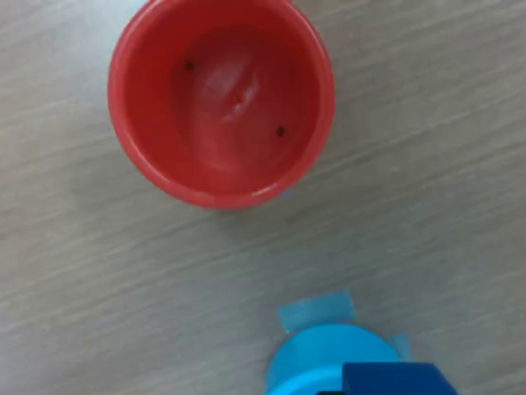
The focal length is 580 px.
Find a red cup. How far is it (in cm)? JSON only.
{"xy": [221, 85], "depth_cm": 31.2}
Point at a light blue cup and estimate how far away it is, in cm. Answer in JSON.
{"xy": [304, 369], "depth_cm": 27.9}
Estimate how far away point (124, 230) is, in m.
0.337
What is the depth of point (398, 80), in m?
0.313
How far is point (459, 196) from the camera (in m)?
0.326
